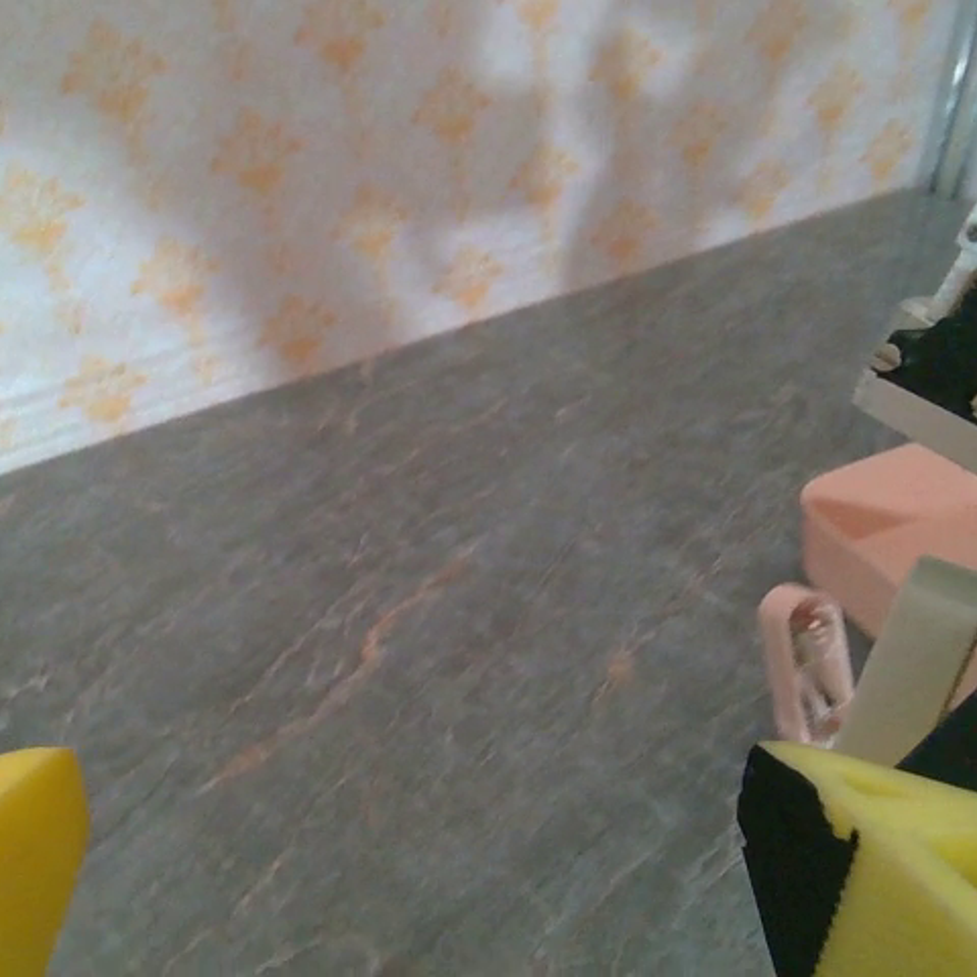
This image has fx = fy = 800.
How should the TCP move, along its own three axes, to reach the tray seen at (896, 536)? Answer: right 236 mm, down 115 mm and forward 271 mm
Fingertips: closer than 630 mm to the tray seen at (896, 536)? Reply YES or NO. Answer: YES
